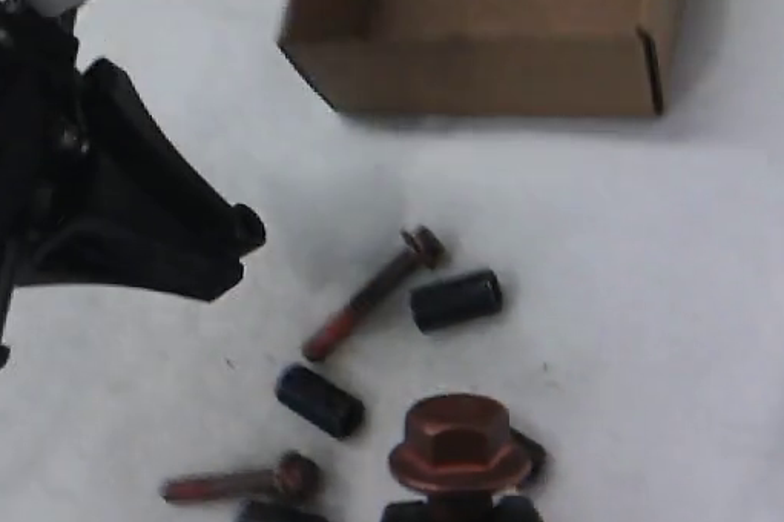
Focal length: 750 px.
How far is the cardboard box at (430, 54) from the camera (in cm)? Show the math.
True span ≈ 15.4 cm
Opposite edges: (286, 54), (672, 54)
Apparent span = 672 - 286 = 386 px
Depth = focal length × true span / apparent span = 750 × 15.4 / 386 = 29.9 cm
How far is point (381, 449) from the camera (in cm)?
30.0
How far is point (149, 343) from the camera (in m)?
0.352
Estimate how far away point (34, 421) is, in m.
0.362
